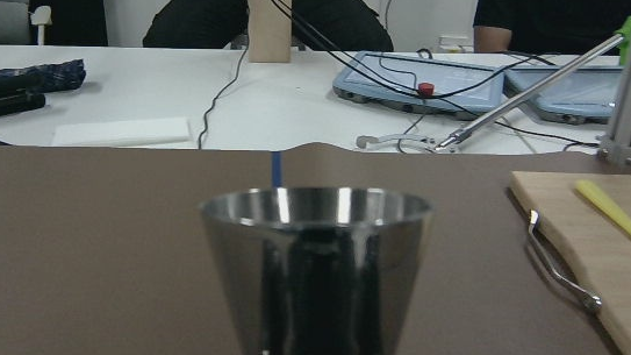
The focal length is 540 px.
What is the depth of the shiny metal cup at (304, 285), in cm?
22.4
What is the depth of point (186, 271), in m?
0.43
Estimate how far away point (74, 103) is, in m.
0.98
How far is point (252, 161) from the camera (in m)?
0.59
